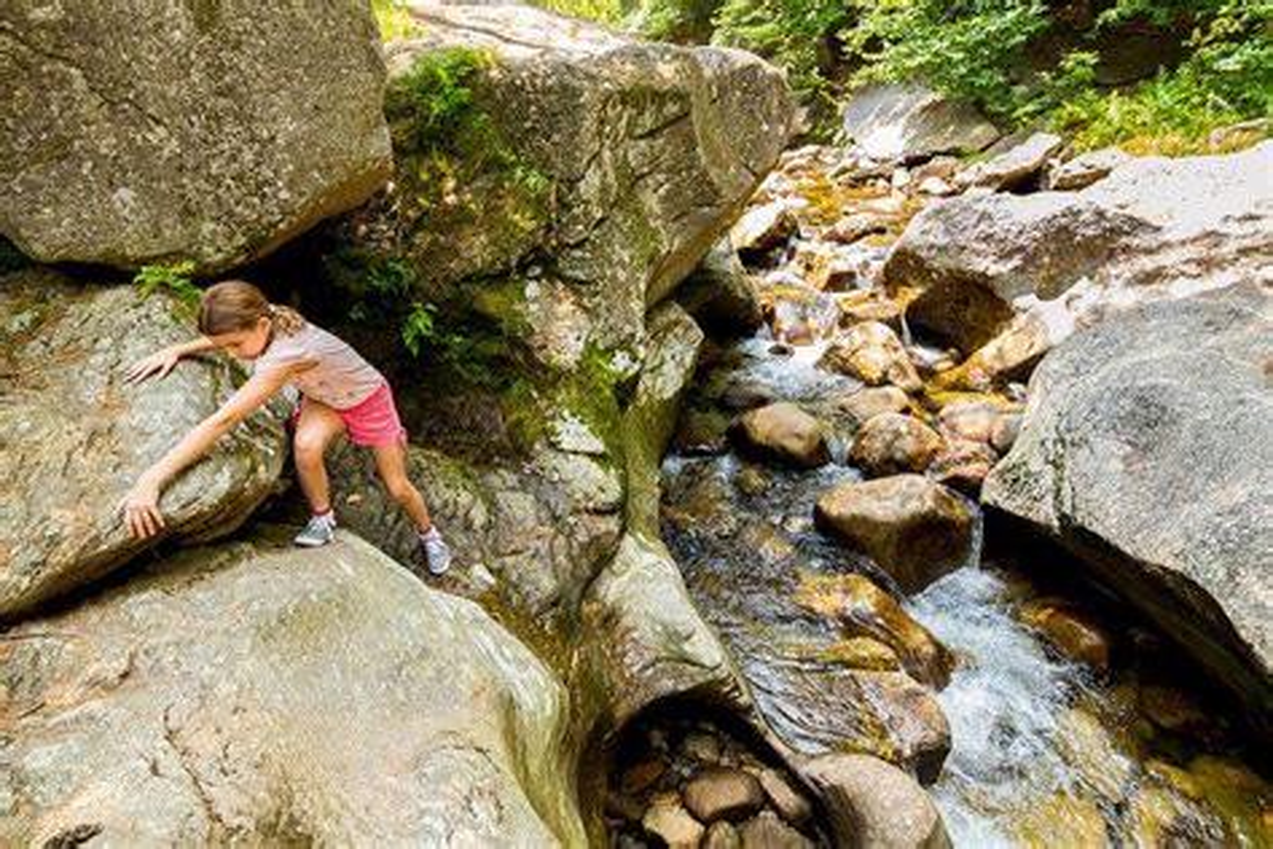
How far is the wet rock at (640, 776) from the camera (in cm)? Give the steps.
Edges: (620, 790), (664, 763)
Physical size ≈ 28.7 cm
Size in the image = sqrt((664 - 620)^2 + (790 - 763)^2) = 52 px
Focal length ≈ 790 px
Depth = focal length * physical size / size in the image = 790 * 28.7 / 52 = 436.0 cm
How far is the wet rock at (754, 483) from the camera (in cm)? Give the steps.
Edges: (732, 480), (771, 480)
Physical size ≈ 34.8 cm
Size in the image = 771 - 732 = 39 px
Depth = focal length * physical size / size in the image = 790 * 34.8 / 39 = 704.9 cm
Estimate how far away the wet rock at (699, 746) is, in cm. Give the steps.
Edges: (680, 747), (721, 747)
Physical size ≈ 23.1 cm
Size in the image = 721 - 680 = 41 px
Depth = focal length * physical size / size in the image = 790 * 23.1 / 41 = 445.1 cm
